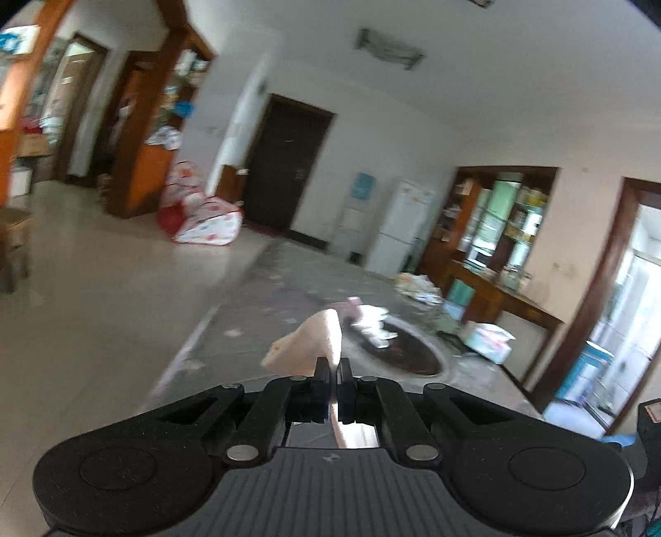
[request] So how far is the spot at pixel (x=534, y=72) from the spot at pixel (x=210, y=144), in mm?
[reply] Just about 3599 mm.
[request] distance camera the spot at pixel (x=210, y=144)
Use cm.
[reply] Depth: 318.6 cm.
